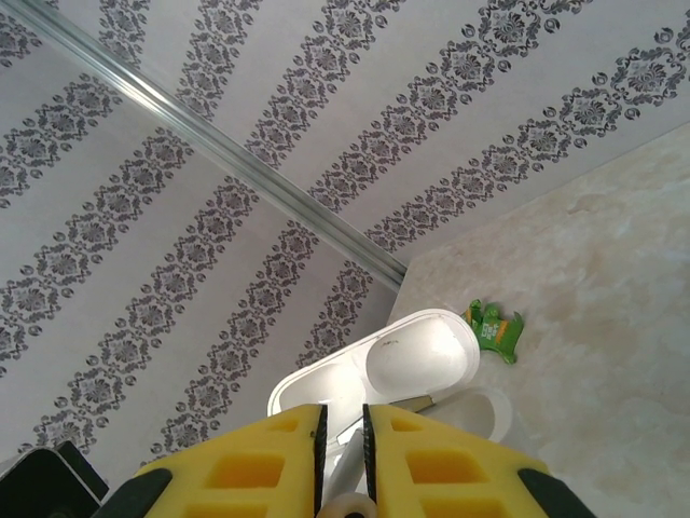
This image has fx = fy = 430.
- Which is more close to camera, the spot at (x=235, y=177) or the spot at (x=601, y=267)?
- In this photo, of the spot at (x=235, y=177) and the spot at (x=601, y=267), the one closer to the camera is the spot at (x=601, y=267).
- How much is the distance from the spot at (x=437, y=202) to the spot at (x=311, y=337)?
- As the crow flies, the spot at (x=437, y=202) to the spot at (x=311, y=337) is 31.2 centimetres.
- Guess how far the spot at (x=426, y=98) is from the lens.
- Relative to the camera, the spot at (x=426, y=98) sits at a depth of 53.7 centimetres.
- What's the depth of the spot at (x=437, y=202) in this frame?
- The camera is separated from the spot at (x=437, y=202) by 67.5 centimetres.
- distance the spot at (x=601, y=267) and the spot at (x=235, y=177)
- The estimated distance from the spot at (x=235, y=177) to the spot at (x=601, y=267) is 58.5 centimetres.
- Please estimate how far the spot at (x=350, y=154) lies from the spot at (x=426, y=98).
- The vector from the spot at (x=350, y=154) to the spot at (x=426, y=98) has a length of 16.4 centimetres.
